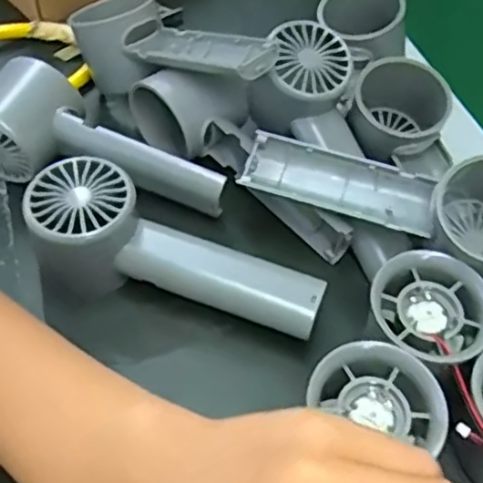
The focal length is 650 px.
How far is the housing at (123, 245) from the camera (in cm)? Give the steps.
Opposite edges: (27, 184), (305, 341)
True size ≈ 16.5 cm
Size in the image = sqrt((305 - 27)^2 + (341 - 184)^2) = 319 px
Depth = focal length * true size / size in the image = 650 * 16.5 / 319 = 33.6 cm
